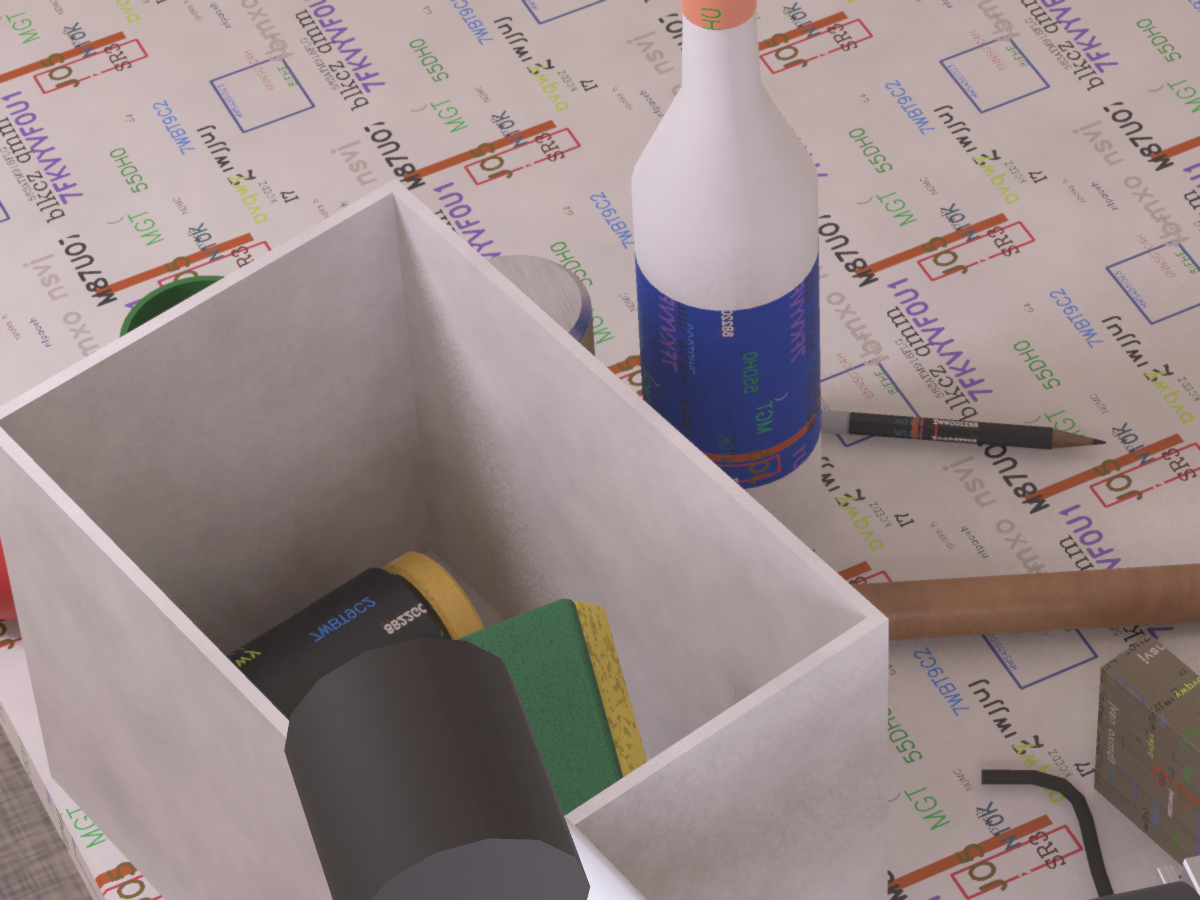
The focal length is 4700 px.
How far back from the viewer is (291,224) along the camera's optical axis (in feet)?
7.105

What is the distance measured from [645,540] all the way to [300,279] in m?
0.173

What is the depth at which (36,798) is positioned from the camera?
306.5 centimetres

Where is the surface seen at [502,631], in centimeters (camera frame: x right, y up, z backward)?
(-3.7, -6.9, -178.6)

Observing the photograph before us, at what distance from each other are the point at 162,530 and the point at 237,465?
40 millimetres

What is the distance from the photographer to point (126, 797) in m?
1.881

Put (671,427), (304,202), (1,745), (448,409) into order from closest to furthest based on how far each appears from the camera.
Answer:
(671,427)
(448,409)
(304,202)
(1,745)

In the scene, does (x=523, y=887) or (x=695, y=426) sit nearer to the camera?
(x=523, y=887)

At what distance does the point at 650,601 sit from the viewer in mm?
1861

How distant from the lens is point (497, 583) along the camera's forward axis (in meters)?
1.983

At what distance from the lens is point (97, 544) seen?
1747 mm

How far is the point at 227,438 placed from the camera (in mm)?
1889

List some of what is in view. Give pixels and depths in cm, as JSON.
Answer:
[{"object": "pencil", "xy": [950, 430], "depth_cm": 205.1}]

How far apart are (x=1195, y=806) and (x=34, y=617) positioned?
466 millimetres

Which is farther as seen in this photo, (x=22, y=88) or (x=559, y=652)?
(x=22, y=88)

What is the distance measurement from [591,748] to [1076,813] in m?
0.251

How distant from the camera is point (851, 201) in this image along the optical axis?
85.03 inches

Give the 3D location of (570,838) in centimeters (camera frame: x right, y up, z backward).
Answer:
(-0.9, -11.5, -139.5)
